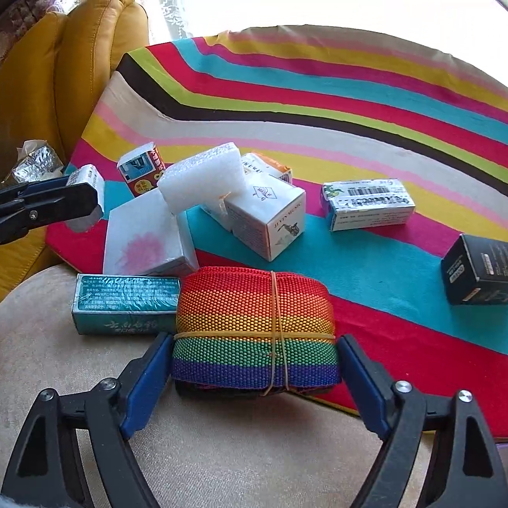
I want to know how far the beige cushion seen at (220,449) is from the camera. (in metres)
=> 0.080 m
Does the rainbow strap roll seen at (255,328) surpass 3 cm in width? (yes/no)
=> yes
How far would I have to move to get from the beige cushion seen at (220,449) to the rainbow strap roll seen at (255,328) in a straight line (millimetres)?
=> 56 mm
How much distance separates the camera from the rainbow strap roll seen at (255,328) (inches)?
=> 3.6 in
